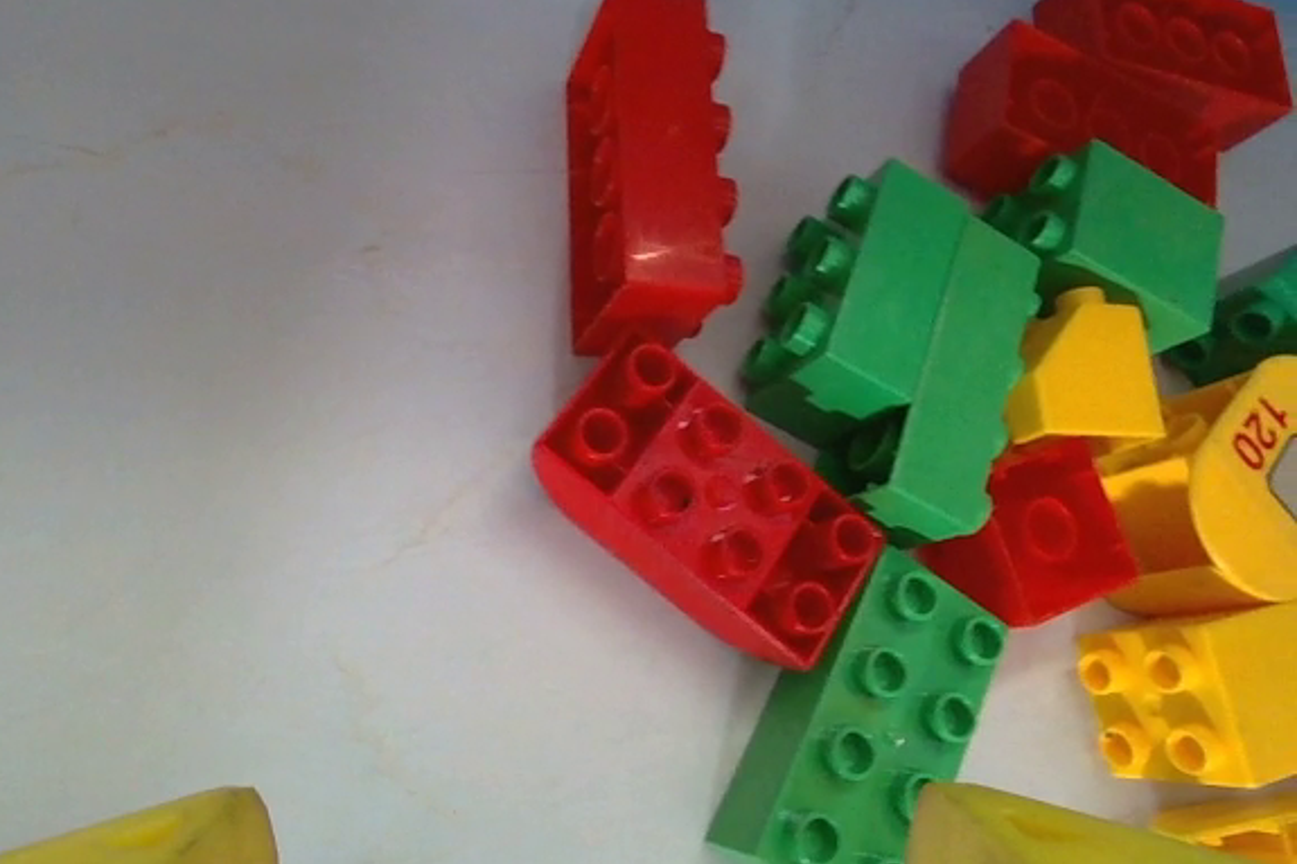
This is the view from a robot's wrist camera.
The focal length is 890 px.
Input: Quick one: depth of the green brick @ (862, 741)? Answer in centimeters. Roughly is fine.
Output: Relative to the camera, the green brick @ (862, 741) sits at a depth of 16 centimeters.
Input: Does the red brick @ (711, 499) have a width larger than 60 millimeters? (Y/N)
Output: N
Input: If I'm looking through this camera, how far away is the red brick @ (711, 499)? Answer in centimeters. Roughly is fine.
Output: In this image, the depth of the red brick @ (711, 499) is roughly 16 centimeters.
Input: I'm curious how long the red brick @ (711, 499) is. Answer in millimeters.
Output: At its longest, the red brick @ (711, 499) measures roughly 62 millimeters.
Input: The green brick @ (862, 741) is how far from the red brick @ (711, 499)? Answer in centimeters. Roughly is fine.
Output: From the red brick @ (711, 499) to the green brick @ (862, 741) it is 5 centimeters.
